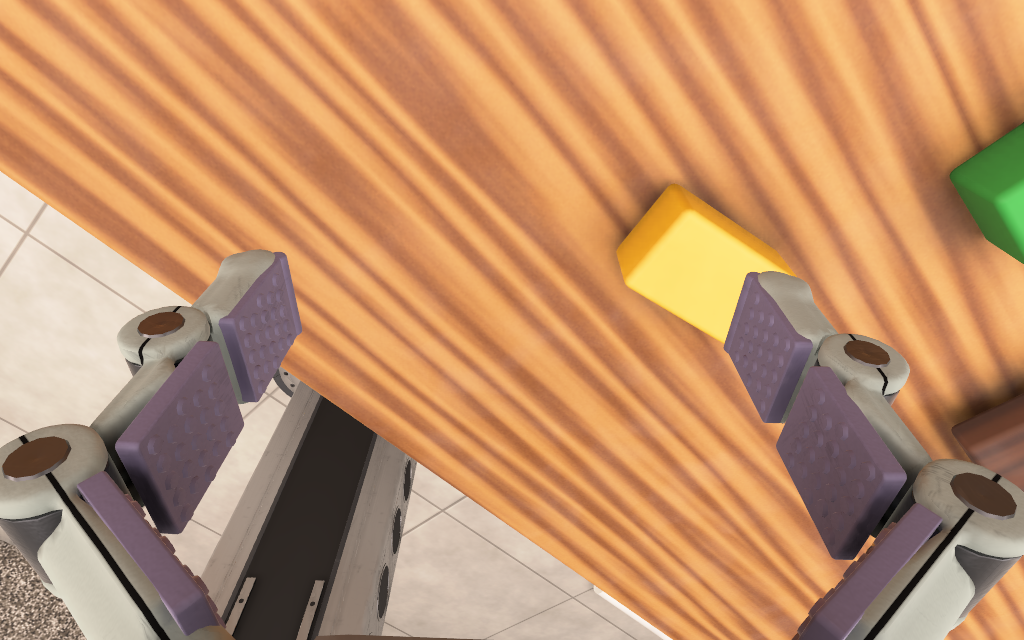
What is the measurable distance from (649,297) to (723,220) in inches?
2.04

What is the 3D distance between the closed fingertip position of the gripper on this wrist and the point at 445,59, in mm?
165

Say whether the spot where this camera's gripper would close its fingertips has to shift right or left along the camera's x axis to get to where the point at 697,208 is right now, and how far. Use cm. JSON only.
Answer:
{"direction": "right", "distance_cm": 8.5}

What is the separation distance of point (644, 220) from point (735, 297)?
0.06 meters

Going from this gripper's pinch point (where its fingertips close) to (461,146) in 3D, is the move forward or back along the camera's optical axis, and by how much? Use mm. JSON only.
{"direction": "forward", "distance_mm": 140}

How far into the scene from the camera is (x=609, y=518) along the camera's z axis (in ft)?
1.43

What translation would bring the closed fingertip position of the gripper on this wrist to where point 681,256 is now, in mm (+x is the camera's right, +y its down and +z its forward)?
(78, -25, 128)

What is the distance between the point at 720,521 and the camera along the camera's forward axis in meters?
0.43

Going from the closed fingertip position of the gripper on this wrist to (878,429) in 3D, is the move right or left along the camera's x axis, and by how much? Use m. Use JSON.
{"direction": "right", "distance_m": 0.059}

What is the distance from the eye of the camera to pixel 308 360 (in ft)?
1.17

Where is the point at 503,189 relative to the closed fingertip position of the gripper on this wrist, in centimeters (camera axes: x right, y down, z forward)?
(-0.5, -6.1, 15.1)

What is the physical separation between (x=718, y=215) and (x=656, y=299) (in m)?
0.05

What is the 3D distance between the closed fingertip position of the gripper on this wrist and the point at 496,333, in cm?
20.2

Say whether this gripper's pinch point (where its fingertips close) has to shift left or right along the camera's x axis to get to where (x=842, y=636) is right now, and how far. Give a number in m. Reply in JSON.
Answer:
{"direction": "right", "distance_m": 0.037}

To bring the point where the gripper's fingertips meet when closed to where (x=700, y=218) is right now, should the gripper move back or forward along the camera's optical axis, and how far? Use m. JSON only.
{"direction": "forward", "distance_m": 0.119}

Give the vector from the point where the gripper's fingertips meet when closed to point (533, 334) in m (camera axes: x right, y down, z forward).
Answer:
(0.012, 0.014, 0.201)

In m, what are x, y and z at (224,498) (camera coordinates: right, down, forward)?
(-0.836, 0.519, 1.670)

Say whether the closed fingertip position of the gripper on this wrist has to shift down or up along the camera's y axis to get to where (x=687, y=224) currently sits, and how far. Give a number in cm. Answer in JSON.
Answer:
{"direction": "up", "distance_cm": 3.8}

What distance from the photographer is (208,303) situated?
4.46 inches

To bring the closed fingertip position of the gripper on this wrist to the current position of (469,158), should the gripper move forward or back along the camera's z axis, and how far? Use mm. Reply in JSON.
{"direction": "forward", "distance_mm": 143}
